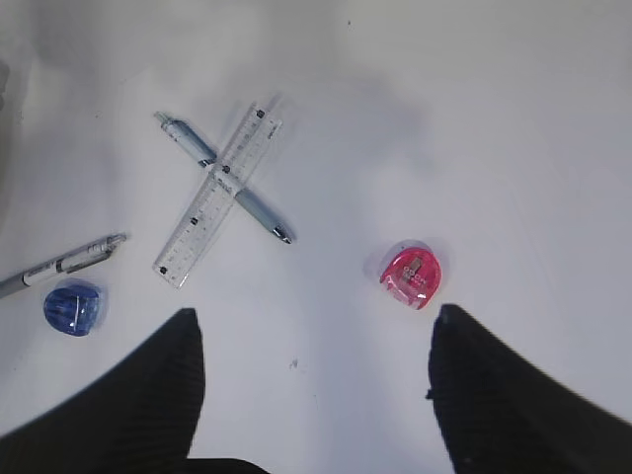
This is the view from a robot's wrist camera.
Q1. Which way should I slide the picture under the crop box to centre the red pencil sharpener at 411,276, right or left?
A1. left

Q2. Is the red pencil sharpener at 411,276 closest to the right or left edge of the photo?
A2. right

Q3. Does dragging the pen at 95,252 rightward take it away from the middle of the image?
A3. no

